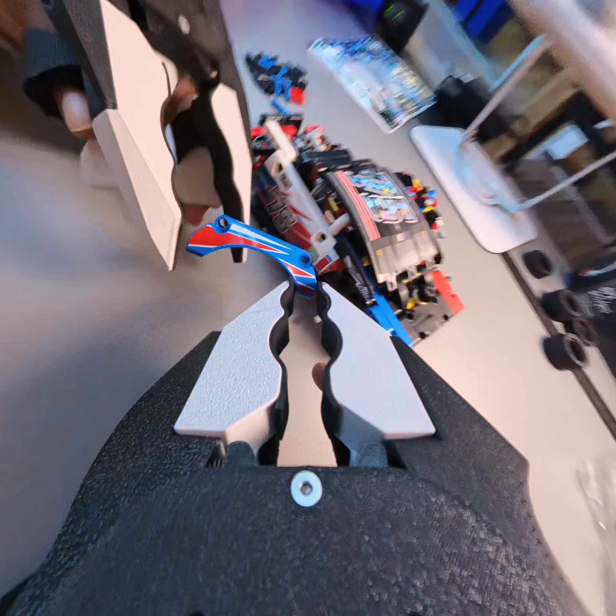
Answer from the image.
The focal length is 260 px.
Please determine whether the blue curved Lego panel at column 253, row 241 is closer to the camera than the white mat at column 466, row 186.
=> yes
Camera-to-point at column 406, row 365 range in m?
=> 0.082 meters
Assess if the point at column 88, row 456 is at a larger distance from the camera than the grey table at column 66, row 300.
=> no
i need the depth for the instruction booklet at column 373, row 80
Give it in m.
=> 0.393 meters
